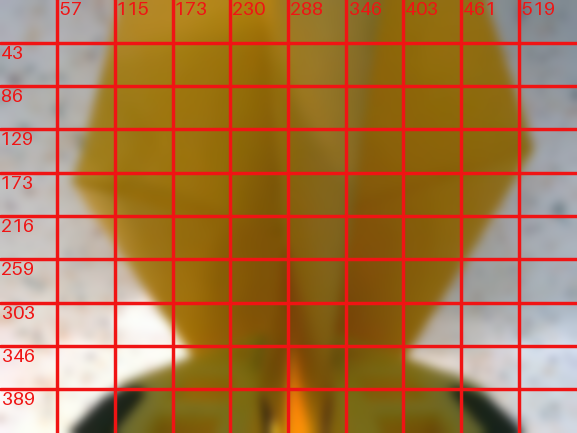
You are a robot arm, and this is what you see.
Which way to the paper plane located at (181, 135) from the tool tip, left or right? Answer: left
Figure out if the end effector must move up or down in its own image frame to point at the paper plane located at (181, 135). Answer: up
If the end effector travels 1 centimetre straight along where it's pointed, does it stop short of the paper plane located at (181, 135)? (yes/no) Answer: yes
